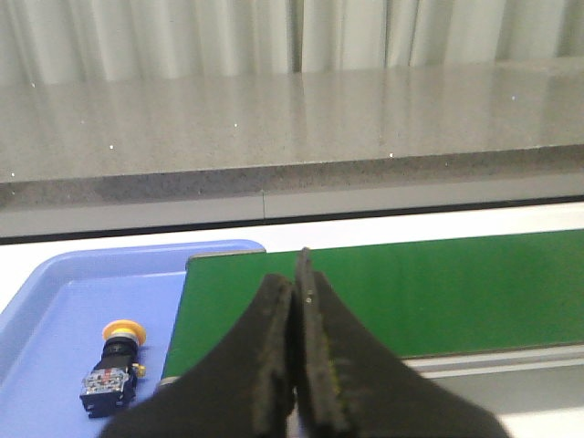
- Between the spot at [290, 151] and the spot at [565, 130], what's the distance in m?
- 0.402 metres
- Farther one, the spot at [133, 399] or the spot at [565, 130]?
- the spot at [565, 130]
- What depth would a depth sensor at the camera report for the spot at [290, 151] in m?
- 0.639 metres
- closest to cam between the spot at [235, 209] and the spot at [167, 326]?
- the spot at [167, 326]
